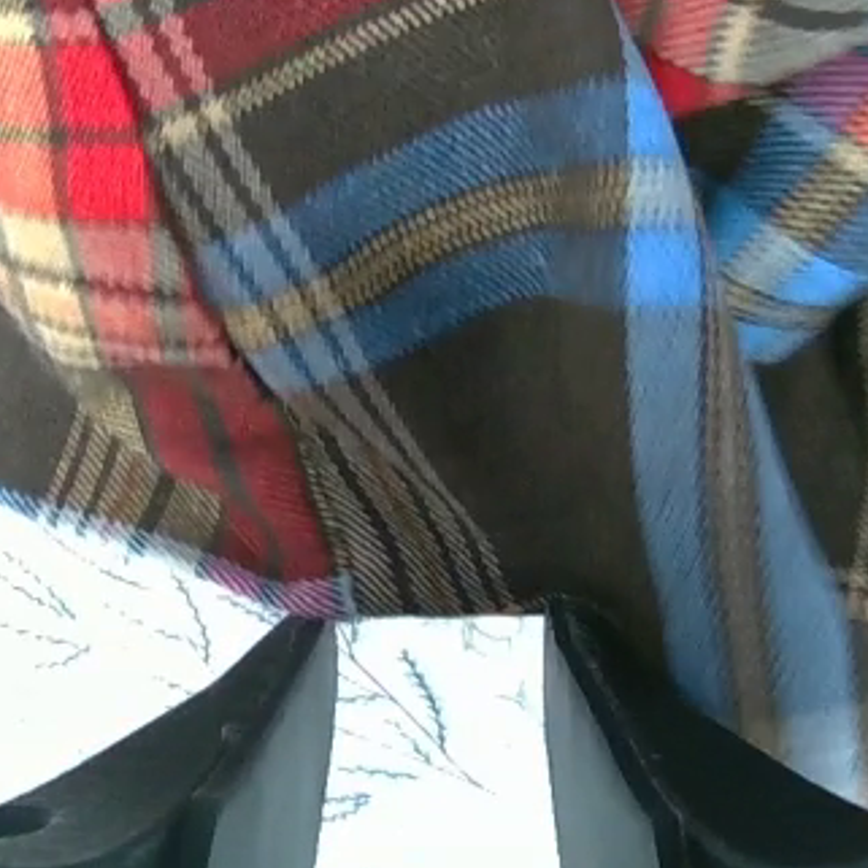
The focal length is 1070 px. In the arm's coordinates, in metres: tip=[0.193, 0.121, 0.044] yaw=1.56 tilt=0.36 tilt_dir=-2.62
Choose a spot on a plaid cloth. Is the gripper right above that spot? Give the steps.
Plaid cloth: at (666, 228)
Spot straight below the gripper: (437, 627)
Error right in the picture ~ 0.026 m
Error up in the picture ~ 0.061 m
Picture right, in the arm's axes = (cos(yaw), sin(yaw)) = (cos(1.56), sin(1.56)) = (0.011, 1.000)
Picture up, in the arm's axes = (-sin(yaw), cos(yaw)) = (-1.000, 0.011)
Move = error right * picture right + error up * picture up = 0.026 * (0.011, 1.000) + 0.061 * (-1.000, 0.011) = (-0.061, 0.027) m
New position = tip + move = (0.193, 0.121) + (-0.061, 0.027) = (0.132, 0.148) m
Distance to move = sqrt((-0.061)**2 + 0.027**2) = 0.067 m
Lined up (within 0.02 m)? 0.067 >= 0.02, so no
